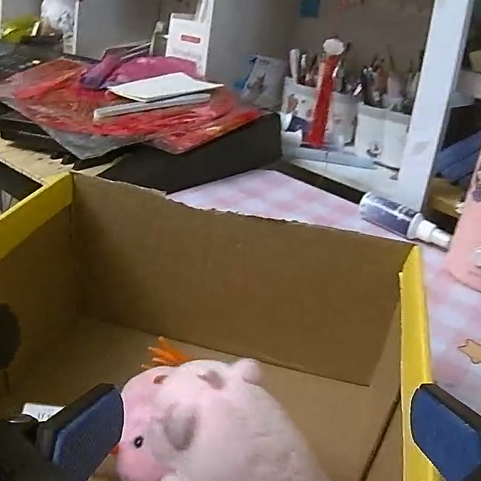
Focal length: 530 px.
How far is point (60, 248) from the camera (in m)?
0.345
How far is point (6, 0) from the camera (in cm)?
115.7
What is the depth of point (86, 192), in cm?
34.1
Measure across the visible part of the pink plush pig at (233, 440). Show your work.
True size ≈ 7.3 cm
Opposite edges: (149, 422), (316, 459)
Apparent size = √((316 - 149)² + (459 - 422)²) = 171 px
